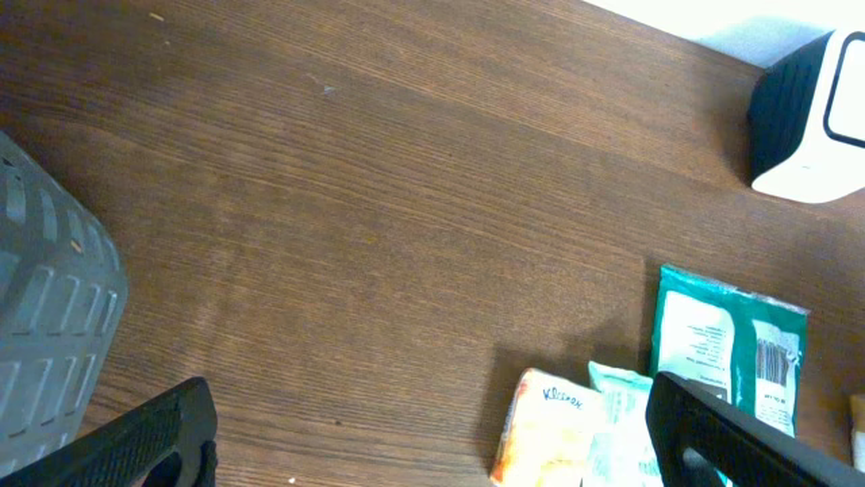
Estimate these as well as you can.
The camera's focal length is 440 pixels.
Do we move right or left to line up with the barcode at [773, 363]? Use a full sentence.
Relative to my fingers, the barcode at [773, 363] is on my right.
Whether the grey basket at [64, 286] is to the gripper's right.
No
Distance from the jaw tips to the grey basket along the approach axis? Use a full sentence.
Depth-wise, along the approach, the grey basket lies in front of the fingers by 8.9 centimetres.
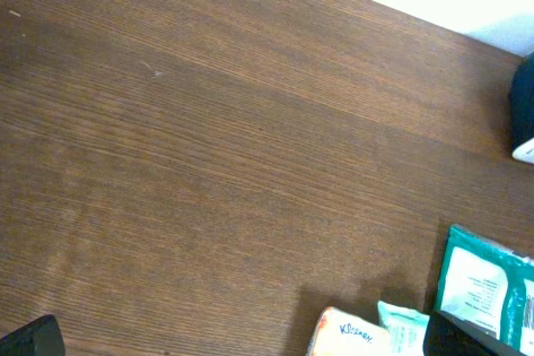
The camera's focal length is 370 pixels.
Do we move right or left to line up with the light green packet at [501, 289]? Use a full sentence.
Relative to my fingers, the light green packet at [501, 289] is on my right.
Distance from the jaw tips to the light green packet at [501, 289] along the approach axis? Use a full sentence.
Depth-wise, along the approach, the light green packet at [501, 289] lies in front of the fingers by 20.2 centimetres.
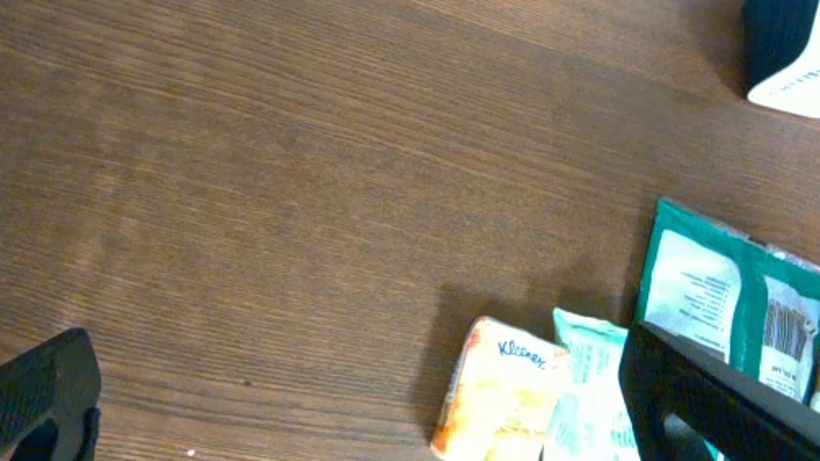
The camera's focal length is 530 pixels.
Do we move right or left to line up with the light green packet at [732, 295]? Use a full sentence.
Relative to my fingers, the light green packet at [732, 295] is on my right.
Distance from the jaw tips to the light green packet at [732, 295] along the approach axis? Use a full sentence.
Depth-wise, along the approach, the light green packet at [732, 295] lies in front of the fingers by 20.1 centimetres.
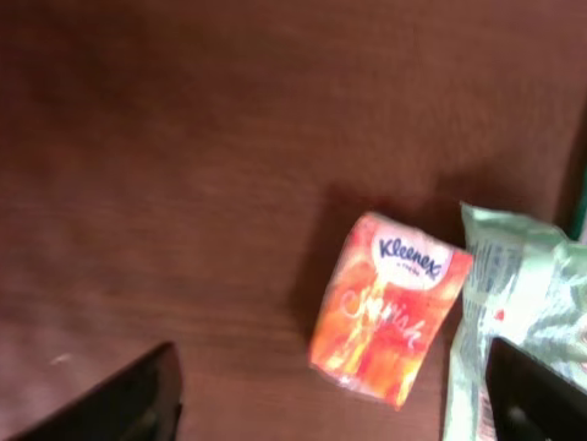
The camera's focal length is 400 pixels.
Do we move right or left to line up with the orange Kleenex pack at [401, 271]? Use a full sentence.
Relative to my fingers, the orange Kleenex pack is on my right.
Distance from the jaw tips to the orange Kleenex pack along the approach axis? Use a full sentence.
Depth-wise, along the approach, the orange Kleenex pack lies in front of the fingers by 7.9 centimetres.
